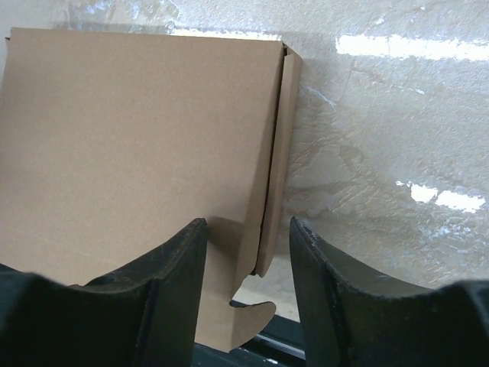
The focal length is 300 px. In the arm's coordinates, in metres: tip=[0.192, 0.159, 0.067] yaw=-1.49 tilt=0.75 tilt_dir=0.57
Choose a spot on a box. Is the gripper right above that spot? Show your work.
Box: pixel (134, 135)
Spot straight below the gripper: (249, 223)
Offset right in the image ≈ -0.070 m
Offset up in the image ≈ 0.042 m
Image right, in the arm's axes = (cos(yaw), sin(yaw)) = (cos(-1.49), sin(-1.49)) = (0.081, -0.997)
Image up, in the arm's axes = (-sin(yaw), cos(yaw)) = (0.997, 0.081)
Move = offset right * image right + offset up * image up = -0.070 * (0.081, -0.997) + 0.042 * (0.997, 0.081) = (0.036, 0.073) m
Goal = tip + move = (0.192, 0.159) + (0.036, 0.073) = (0.228, 0.232) m
Distance to move = sqrt(0.036^2 + 0.073^2) = 0.081 m
Lined up (within 0.02 m)? 0.081 >= 0.02, so no
